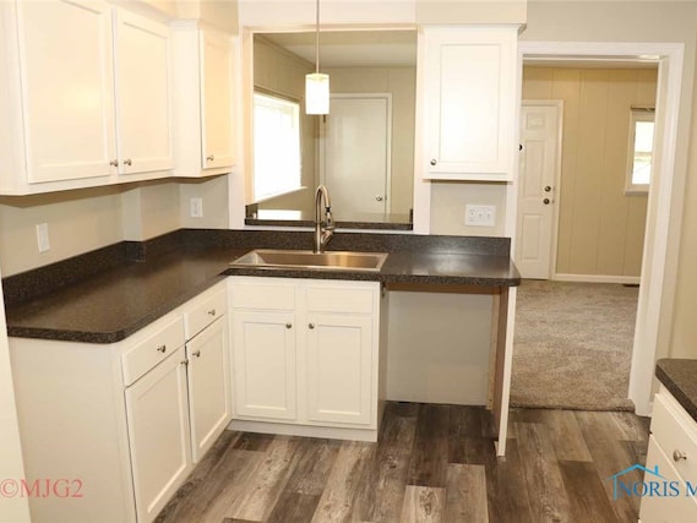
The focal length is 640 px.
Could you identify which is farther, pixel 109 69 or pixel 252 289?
pixel 252 289

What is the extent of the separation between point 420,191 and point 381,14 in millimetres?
941

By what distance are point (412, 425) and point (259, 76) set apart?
105 inches

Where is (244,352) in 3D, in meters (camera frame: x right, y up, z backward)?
(-0.52, -0.45, -3.20)

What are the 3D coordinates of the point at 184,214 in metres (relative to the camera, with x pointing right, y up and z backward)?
(-0.96, 0.27, -3.75)

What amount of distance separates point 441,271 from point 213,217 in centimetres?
143

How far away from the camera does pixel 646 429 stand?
11.3ft

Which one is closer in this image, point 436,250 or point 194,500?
point 194,500

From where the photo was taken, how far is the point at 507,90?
3.09 meters

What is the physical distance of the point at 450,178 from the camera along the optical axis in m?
3.20

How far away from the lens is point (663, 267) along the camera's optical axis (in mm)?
3443

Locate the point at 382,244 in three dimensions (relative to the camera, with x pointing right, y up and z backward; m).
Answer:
(0.19, 0.10, -3.58)

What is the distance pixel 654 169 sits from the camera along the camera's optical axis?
3449mm

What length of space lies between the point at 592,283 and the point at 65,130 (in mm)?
5953

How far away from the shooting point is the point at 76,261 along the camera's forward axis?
2.86 m

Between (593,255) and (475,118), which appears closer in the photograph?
(475,118)

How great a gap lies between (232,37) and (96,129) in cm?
130

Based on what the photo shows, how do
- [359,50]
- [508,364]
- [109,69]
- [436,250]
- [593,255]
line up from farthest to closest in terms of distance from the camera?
[593,255] → [359,50] → [436,250] → [508,364] → [109,69]

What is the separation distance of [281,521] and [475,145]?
194 centimetres

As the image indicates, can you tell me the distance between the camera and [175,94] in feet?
10.1

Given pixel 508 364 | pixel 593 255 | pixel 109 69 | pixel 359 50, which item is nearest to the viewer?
pixel 109 69

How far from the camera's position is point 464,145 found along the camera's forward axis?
3.16 metres

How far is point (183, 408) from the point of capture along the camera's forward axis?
2.67m
